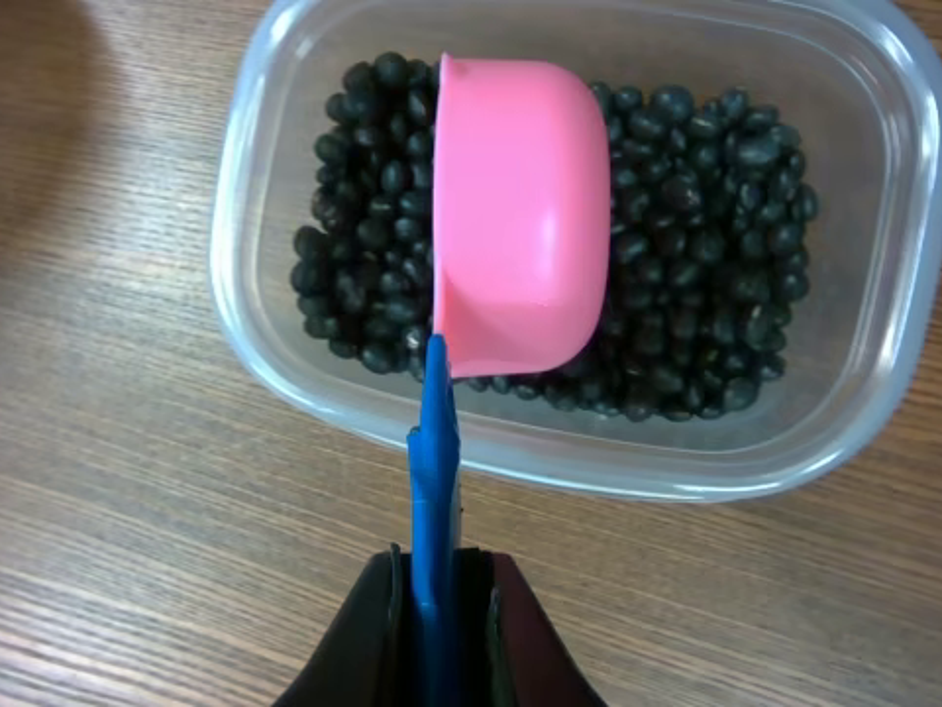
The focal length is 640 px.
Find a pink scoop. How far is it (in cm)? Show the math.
Position in the image: (521, 224)
Edges: (434, 216), (609, 216)
Size in pixels = 609 - 434 = 175 px
Actual size ≈ 3.6 cm
Distance = focal length × actual size / size in pixels = 640 × 3.6 / 175 = 13.2 cm
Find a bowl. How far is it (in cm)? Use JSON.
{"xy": [835, 59], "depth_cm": 14.1}
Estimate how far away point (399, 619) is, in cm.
7.7
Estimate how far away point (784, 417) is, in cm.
15.0
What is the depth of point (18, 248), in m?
0.248
